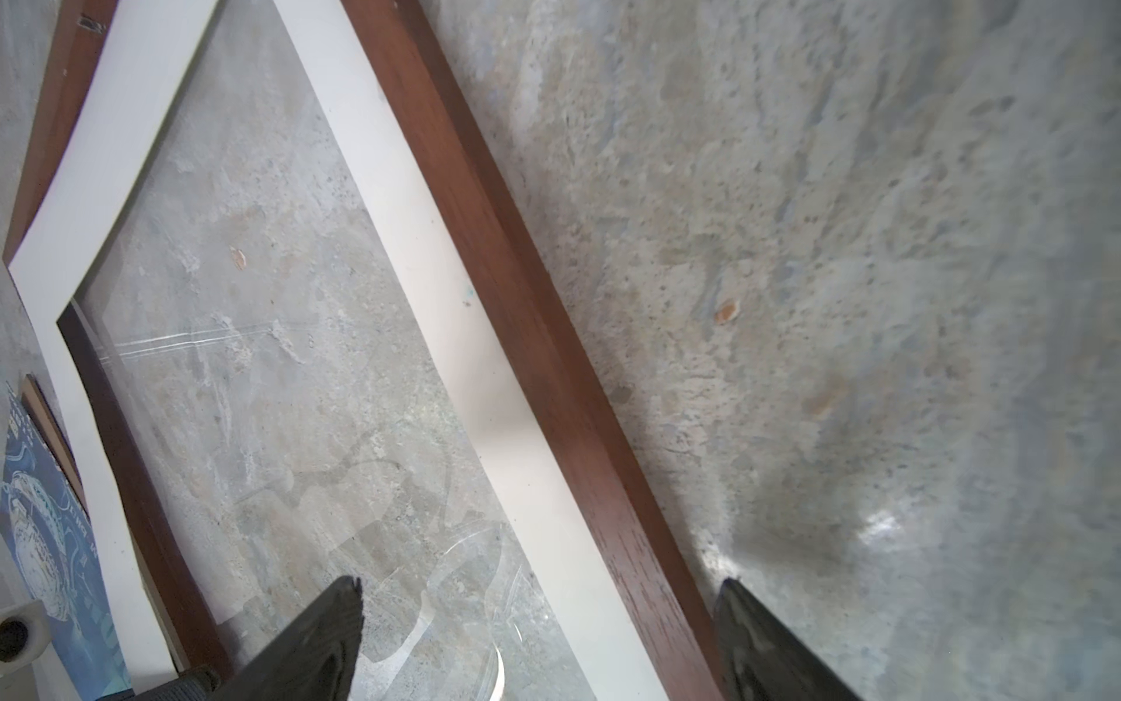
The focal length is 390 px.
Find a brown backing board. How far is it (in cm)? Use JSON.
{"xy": [570, 383], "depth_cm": 10.9}
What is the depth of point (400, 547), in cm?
16.5
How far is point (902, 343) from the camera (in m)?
0.083
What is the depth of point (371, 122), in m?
0.128
